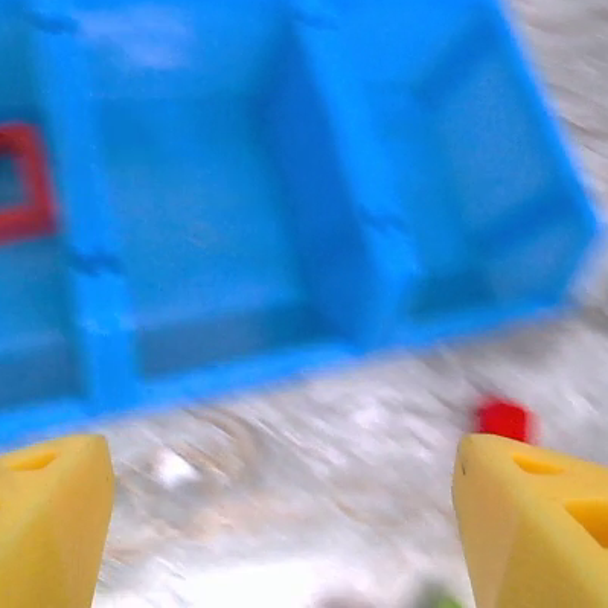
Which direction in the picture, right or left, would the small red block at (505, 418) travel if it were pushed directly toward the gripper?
Left
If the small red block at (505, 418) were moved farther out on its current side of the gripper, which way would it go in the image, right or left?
Right
